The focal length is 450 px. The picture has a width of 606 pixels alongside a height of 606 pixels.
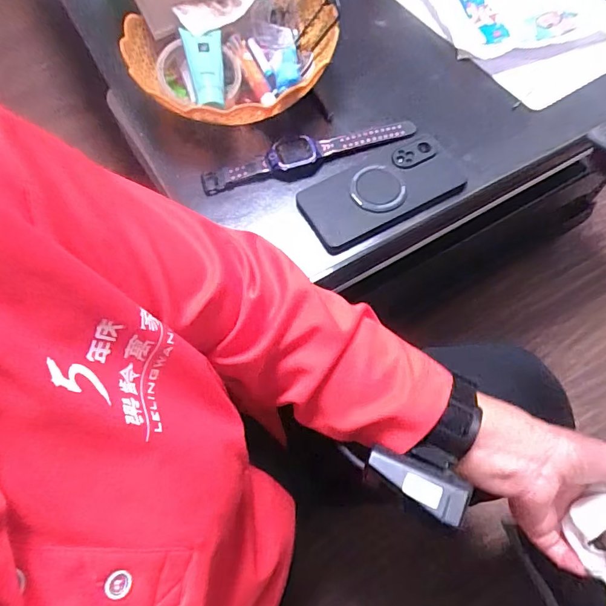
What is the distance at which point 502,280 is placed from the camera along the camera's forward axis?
0.888m

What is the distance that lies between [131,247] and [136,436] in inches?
3.67

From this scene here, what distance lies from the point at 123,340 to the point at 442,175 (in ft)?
1.186

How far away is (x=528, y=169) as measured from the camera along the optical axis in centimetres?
47.8

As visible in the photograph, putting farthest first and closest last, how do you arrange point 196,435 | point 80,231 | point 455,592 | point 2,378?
point 455,592 > point 196,435 > point 80,231 > point 2,378

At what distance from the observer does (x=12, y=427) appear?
0.181 meters

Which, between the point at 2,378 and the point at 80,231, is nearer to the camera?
the point at 2,378

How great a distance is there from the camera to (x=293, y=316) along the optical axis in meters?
0.293

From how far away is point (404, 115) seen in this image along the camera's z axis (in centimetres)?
51.4

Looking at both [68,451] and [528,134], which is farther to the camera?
[528,134]

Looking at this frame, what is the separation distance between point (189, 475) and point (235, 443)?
0.041 metres

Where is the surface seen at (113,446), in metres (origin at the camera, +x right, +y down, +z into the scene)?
(-0.086, 0.065, 0.204)

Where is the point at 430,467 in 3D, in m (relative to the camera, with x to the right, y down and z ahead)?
(0.086, 0.111, 0.302)

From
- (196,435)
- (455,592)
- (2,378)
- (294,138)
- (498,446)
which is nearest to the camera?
(2,378)

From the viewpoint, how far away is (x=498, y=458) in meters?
0.309

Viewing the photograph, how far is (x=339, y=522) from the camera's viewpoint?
29.06 inches

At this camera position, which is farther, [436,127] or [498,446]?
[436,127]

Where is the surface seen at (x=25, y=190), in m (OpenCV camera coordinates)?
(-0.116, -0.047, 0.188)

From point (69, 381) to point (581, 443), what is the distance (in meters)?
0.332

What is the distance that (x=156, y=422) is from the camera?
0.733 ft

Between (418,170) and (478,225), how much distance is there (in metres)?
0.204

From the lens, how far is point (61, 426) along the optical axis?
191mm

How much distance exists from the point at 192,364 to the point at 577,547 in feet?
1.058
